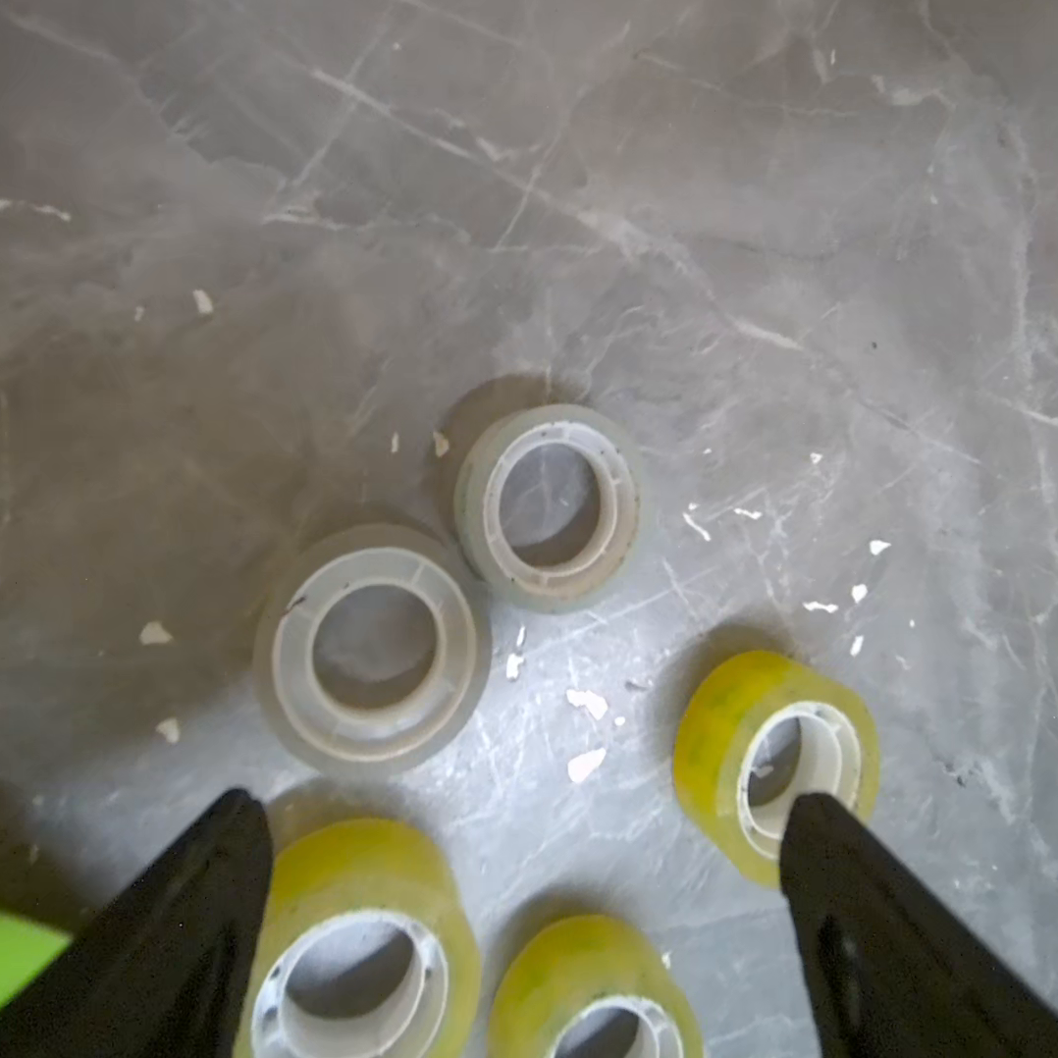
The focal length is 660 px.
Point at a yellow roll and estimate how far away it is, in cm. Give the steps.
Pixel: (757, 693)
Endpoints: (700, 827), (850, 689)
Span in the image = sqrt((850 - 700)**2 + (827 - 689)**2) = 204 px
Physical span ~ 4.6 cm
Distance from the camera = focal length * physical span / span in the image = 660 * 4.6 / 204 = 14.9 cm
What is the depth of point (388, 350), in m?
0.14
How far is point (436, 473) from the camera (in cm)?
14.2
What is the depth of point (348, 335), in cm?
13.5
